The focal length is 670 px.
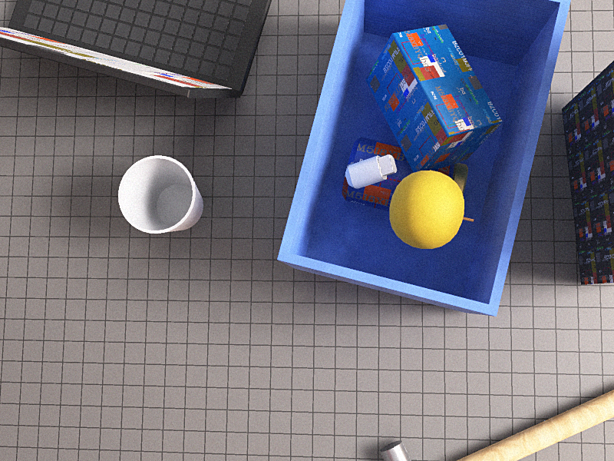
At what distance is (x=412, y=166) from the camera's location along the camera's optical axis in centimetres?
68.5

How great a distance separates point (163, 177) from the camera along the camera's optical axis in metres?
0.76

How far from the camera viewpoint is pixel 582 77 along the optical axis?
2.528ft

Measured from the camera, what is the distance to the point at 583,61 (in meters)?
0.77

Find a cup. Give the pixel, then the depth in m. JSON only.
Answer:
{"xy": [160, 196], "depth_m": 0.789}

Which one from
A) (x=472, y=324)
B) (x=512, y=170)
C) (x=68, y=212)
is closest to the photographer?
(x=512, y=170)

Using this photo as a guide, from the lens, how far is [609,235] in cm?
65.2

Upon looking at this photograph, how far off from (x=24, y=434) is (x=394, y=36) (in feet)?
1.99

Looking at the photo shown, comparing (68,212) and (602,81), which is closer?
(602,81)

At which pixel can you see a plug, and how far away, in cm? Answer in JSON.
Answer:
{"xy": [370, 170], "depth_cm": 67.6}

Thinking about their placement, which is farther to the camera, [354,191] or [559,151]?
[559,151]

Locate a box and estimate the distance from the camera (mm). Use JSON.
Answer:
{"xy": [431, 98], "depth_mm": 633}

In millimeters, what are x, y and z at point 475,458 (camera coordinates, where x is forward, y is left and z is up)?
(715, -181, -244)

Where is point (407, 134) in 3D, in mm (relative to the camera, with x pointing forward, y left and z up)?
(677, -102, 98)

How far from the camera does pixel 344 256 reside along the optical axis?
767 millimetres

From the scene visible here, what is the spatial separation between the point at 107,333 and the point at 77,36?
0.36 m

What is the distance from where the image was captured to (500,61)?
2.533 feet

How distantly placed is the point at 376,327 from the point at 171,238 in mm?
261

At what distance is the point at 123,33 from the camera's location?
0.80m

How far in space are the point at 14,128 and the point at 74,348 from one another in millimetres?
278
